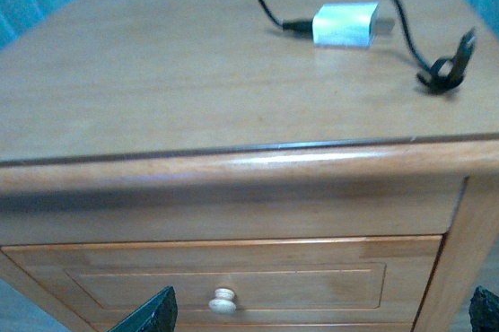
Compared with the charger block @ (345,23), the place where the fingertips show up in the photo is lower.
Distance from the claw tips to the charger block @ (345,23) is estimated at 25.5 centimetres.
